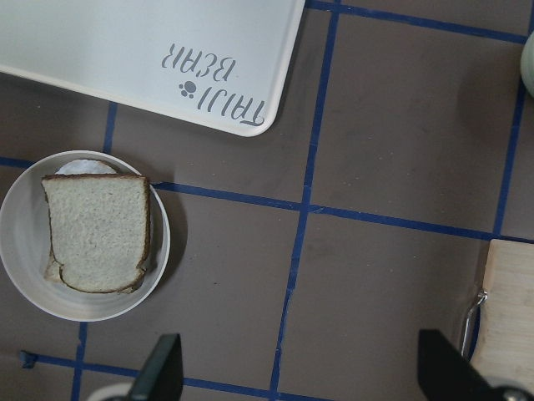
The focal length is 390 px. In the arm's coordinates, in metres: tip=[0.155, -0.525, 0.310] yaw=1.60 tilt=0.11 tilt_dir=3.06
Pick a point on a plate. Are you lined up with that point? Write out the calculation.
Plate: pixel (25, 227)
Going straight down, the gripper lands at: (276, 247)
Offset right in the picture ≈ -0.302 m
Offset up in the picture ≈ 0.031 m
Picture right, in the arm's axes = (cos(yaw), sin(yaw)) = (cos(1.60), sin(1.60)) = (-0.029, 1.000)
Picture up, in the arm's axes = (-sin(yaw), cos(yaw)) = (-1.000, -0.029)
Move = offset right × picture right + offset up × picture up = -0.302 × (-0.029, 1.000) + 0.031 × (-1.000, -0.029) = (-0.022, -0.303) m
Target = tip + move = (0.155, -0.525) + (-0.022, -0.303) = (0.133, -0.828) m
Distance to move = √((-0.022)² + (-0.303)²) = 0.304 m
Lined up (within 0.02 m)? 0.304 ≥ 0.02, so no
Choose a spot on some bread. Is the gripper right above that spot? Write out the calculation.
Bread: pixel (98, 213)
Going straight down, the gripper lands at: (276, 247)
Offset right in the picture ≈ -0.197 m
Offset up in the picture ≈ 0.047 m
Picture right, in the arm's axes = (cos(yaw), sin(yaw)) = (cos(1.60), sin(1.60)) = (-0.029, 1.000)
Picture up, in the arm's axes = (-sin(yaw), cos(yaw)) = (-1.000, -0.029)
Move = offset right × picture right + offset up × picture up = -0.197 × (-0.029, 1.000) + 0.047 × (-1.000, -0.029) = (-0.041, -0.198) m
Target = tip + move = (0.155, -0.525) + (-0.041, -0.198) = (0.114, -0.723) m
Distance to move = √((-0.041)² + (-0.198)²) = 0.202 m
Lined up (within 0.02 m)? 0.202 ≥ 0.02, so no
